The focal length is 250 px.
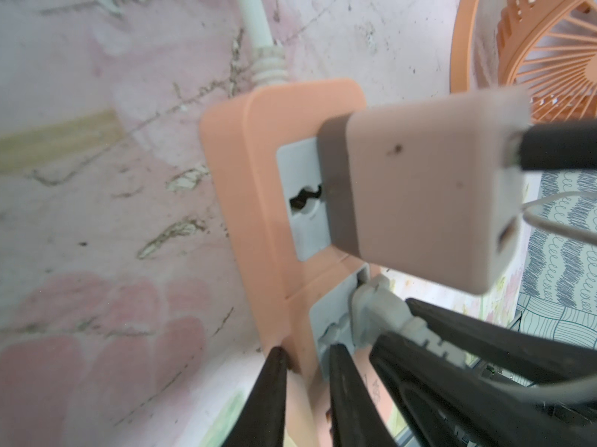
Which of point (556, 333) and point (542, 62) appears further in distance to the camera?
point (556, 333)

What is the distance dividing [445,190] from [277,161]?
0.135 ft

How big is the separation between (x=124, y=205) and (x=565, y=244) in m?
0.748

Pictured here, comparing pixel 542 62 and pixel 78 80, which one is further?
pixel 542 62

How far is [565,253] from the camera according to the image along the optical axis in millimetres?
505

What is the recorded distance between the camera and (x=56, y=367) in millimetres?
72

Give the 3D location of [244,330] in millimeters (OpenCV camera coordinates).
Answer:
(-22, 42, 107)

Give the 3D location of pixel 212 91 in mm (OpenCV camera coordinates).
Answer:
(-28, -41, 84)

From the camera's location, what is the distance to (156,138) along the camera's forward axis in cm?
7.7

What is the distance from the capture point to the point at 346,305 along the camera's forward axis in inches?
3.83

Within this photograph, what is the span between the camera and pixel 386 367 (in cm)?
8.4

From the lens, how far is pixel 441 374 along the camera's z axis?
0.231 ft

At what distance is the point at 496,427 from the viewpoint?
0.196 feet

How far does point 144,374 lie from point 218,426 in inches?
1.66

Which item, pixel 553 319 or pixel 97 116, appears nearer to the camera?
pixel 97 116

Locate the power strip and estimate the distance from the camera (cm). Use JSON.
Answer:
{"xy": [261, 147], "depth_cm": 6.5}

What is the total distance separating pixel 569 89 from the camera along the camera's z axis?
183mm

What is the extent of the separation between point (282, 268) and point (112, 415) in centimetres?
7.0
